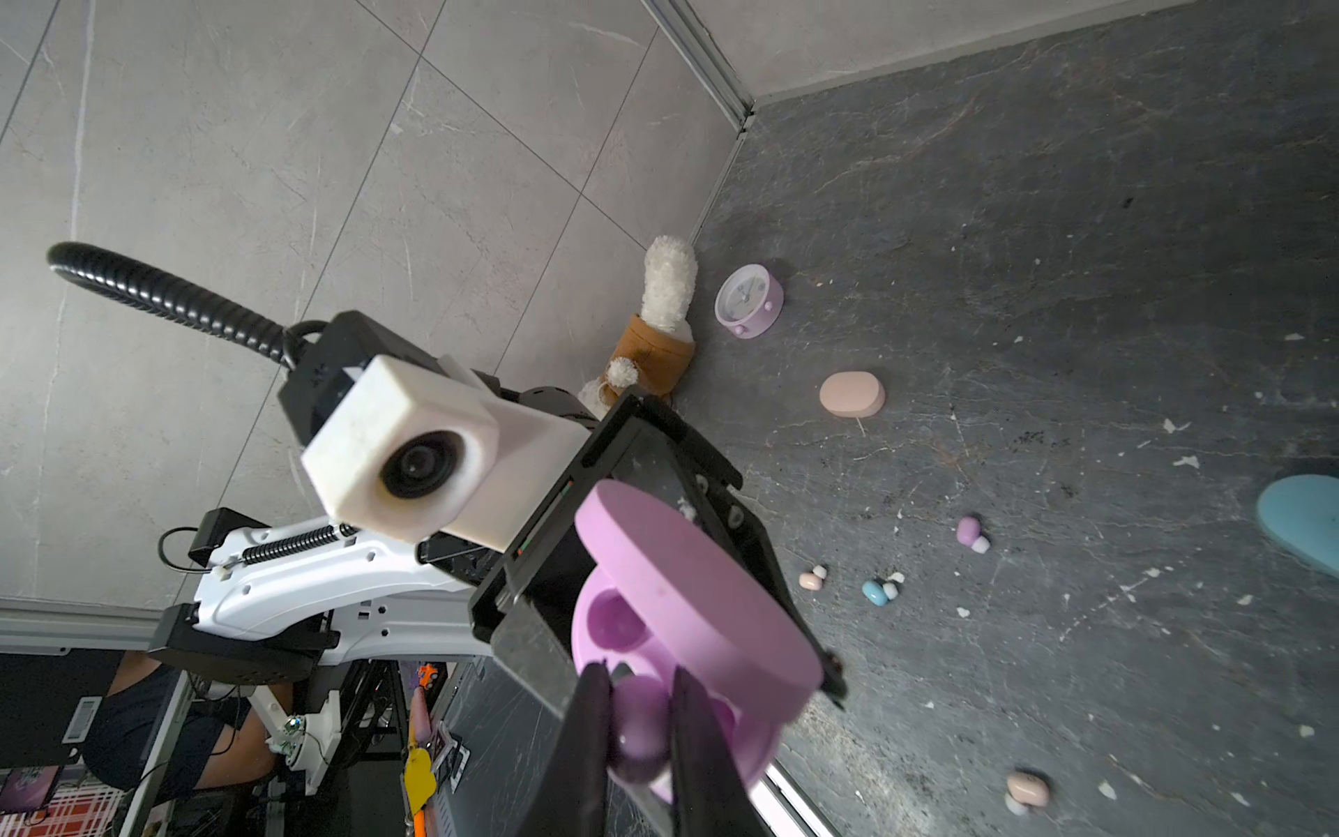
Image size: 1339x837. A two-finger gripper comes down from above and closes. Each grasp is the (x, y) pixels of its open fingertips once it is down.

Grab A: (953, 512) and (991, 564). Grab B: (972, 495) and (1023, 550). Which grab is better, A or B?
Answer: A

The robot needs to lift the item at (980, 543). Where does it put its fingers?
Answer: [[946, 540], [1000, 531]]

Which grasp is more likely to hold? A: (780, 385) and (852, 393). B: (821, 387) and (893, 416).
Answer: B

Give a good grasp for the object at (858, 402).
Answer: [[815, 402], [901, 407]]

